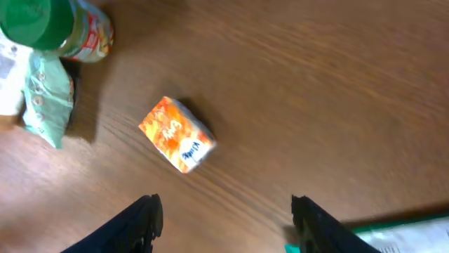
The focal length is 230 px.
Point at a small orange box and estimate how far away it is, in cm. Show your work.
Location: (177, 135)
Endpoints: (152, 109), (202, 159)
Apparent span = √((202 − 152)² + (159 − 109)²) = 71 px
Actual span ≈ 7.8 cm
Distance from the camera = focal length × actual span ÷ apparent span = 230 × 7.8 ÷ 71 = 25.3 cm
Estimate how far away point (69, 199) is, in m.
0.318
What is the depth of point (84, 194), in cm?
31.1
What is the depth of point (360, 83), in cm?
22.5
